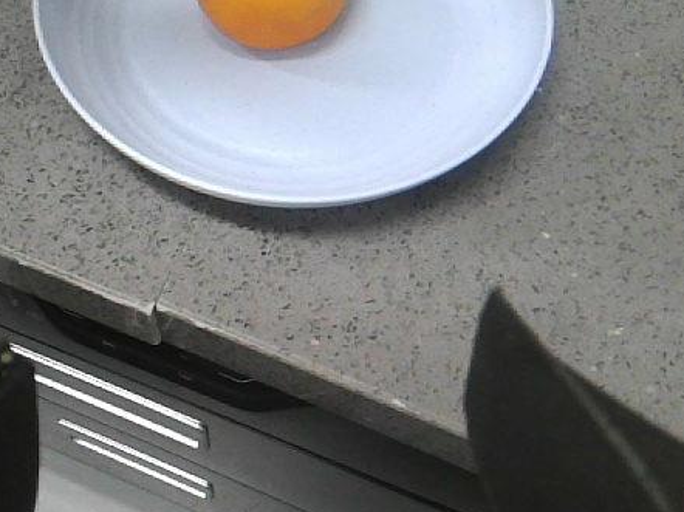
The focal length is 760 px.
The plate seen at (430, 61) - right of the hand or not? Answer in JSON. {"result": true}
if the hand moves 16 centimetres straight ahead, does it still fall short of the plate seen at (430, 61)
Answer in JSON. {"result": true}
